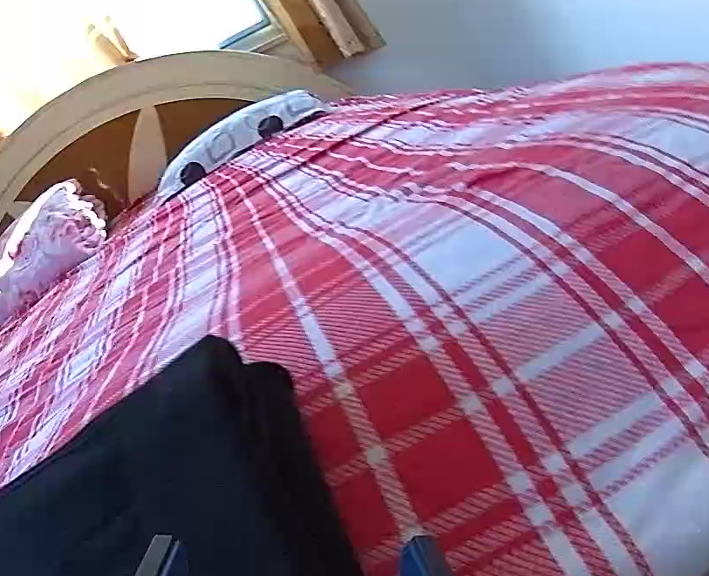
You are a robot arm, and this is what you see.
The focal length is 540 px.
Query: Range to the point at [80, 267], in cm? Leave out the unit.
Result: 129.2
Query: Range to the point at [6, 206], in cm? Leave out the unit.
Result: 171.2
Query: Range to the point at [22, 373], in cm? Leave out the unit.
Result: 67.6
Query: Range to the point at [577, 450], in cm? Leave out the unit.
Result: 17.4
